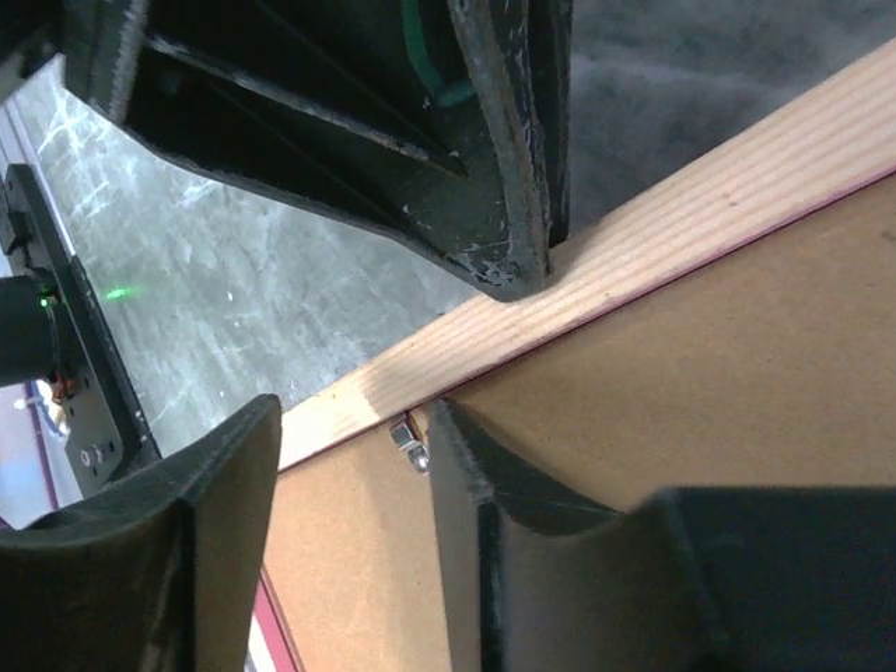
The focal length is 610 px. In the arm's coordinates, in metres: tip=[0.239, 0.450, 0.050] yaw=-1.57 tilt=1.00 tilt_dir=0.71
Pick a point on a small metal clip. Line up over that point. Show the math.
Small metal clip: pixel (409, 447)
Spot straight below the gripper: (391, 398)
Gap right in the image ~ -0.002 m
Gap up in the image ~ -0.017 m
Image right, in the arm's axes = (cos(yaw), sin(yaw)) = (cos(-1.57), sin(-1.57)) = (0.001, -1.000)
Image up, in the arm's axes = (-sin(yaw), cos(yaw)) = (1.000, 0.001)
Move = gap right * image right + gap up * image up = -0.002 * (0.001, -1.000) + (-0.017) * (1.000, 0.001) = (-0.017, 0.002) m
New position = tip + move = (0.239, 0.450) + (-0.017, 0.002) = (0.222, 0.452) m
Length of the move = sqrt((-0.017)**2 + 0.002**2) = 0.017 m
Lined up to begin with (within 0.02 m)? 0.017 < 0.02, so yes
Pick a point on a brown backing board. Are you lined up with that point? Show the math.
Brown backing board: pixel (773, 374)
Spot straight below the gripper: (391, 398)
Gap right in the image ~ 0.082 m
Gap up in the image ~ 0.019 m
Image right, in the arm's axes = (cos(yaw), sin(yaw)) = (cos(-1.57), sin(-1.57)) = (0.001, -1.000)
Image up, in the arm's axes = (-sin(yaw), cos(yaw)) = (1.000, 0.001)
Move = gap right * image right + gap up * image up = 0.082 * (0.001, -1.000) + 0.019 * (1.000, 0.001) = (0.019, -0.082) m
New position = tip + move = (0.239, 0.450) + (0.019, -0.082) = (0.258, 0.368) m
Length of the move = sqrt(0.019**2 + (-0.082)**2) = 0.084 m
Lined up (within 0.02 m)? 0.084 >= 0.02, so no
